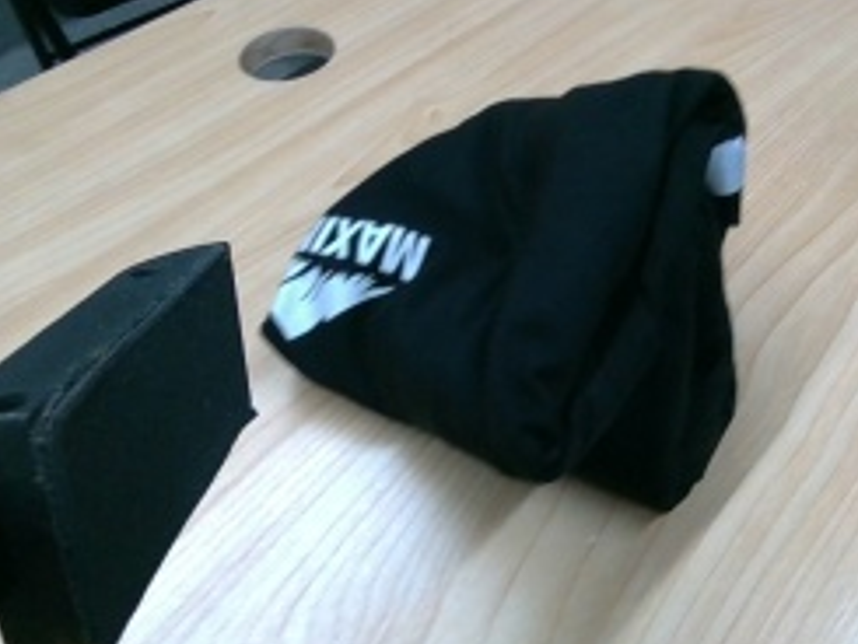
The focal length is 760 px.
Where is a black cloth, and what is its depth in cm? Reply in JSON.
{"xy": [502, 302], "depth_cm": 19.6}
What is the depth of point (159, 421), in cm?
7.7
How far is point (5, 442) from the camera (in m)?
0.06
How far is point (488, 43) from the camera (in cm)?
40.2
